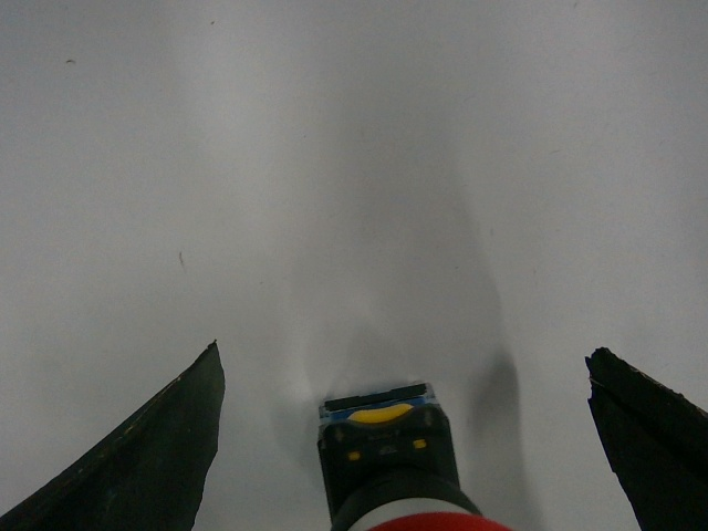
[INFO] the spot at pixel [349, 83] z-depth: 11.6 cm
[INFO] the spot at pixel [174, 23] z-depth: 11.3 cm
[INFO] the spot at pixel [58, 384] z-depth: 11.0 cm
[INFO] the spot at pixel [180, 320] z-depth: 11.2 cm
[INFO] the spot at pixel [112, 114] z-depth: 11.2 cm
